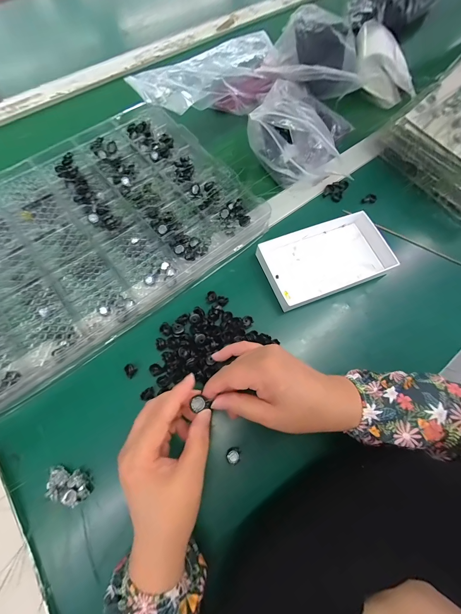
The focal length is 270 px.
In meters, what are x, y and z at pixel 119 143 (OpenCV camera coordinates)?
(-0.178, -0.263, 0.426)

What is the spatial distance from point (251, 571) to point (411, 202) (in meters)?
0.571

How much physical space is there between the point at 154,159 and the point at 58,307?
10.67 inches

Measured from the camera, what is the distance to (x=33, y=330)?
1.047ft

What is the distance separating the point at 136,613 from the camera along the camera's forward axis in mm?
189

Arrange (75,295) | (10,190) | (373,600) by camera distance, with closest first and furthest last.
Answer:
(373,600) < (75,295) < (10,190)

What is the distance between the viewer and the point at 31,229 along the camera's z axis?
1.238ft

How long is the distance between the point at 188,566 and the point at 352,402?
19.5 cm

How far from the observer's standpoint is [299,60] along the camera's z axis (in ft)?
1.690

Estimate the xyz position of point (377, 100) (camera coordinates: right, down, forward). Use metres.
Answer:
(0.291, -0.409, 0.524)

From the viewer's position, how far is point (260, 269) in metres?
0.379

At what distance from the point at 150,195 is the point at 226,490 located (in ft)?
1.342

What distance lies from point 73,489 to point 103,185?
0.402 metres

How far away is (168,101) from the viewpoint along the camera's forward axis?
0.436 meters

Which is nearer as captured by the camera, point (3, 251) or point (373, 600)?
point (373, 600)

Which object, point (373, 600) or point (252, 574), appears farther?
point (252, 574)

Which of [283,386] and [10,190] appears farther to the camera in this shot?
[10,190]

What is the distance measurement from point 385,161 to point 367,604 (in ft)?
1.816

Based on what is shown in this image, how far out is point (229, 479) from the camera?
31.3 cm

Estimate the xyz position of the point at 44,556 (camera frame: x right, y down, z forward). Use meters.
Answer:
(-0.188, 0.253, 0.268)

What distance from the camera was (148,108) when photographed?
0.450 m

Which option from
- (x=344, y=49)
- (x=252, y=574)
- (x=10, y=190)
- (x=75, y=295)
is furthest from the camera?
(x=344, y=49)

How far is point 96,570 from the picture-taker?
0.261 m
